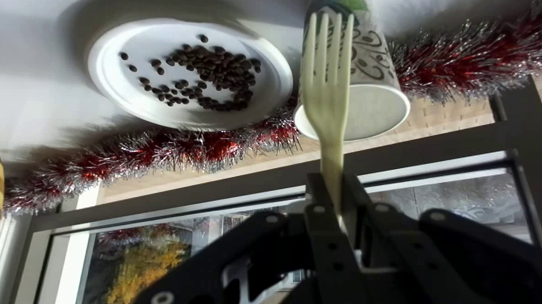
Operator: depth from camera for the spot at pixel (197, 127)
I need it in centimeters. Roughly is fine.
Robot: ~47 cm
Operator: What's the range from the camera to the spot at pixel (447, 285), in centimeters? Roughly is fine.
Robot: ~8 cm
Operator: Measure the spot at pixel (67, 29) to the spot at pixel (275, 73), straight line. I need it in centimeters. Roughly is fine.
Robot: ~21 cm
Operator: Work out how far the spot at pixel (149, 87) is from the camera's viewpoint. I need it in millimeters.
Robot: ~410 mm
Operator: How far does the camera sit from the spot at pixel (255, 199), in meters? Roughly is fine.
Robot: ~0.67 m
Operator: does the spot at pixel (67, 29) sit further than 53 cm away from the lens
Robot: nope
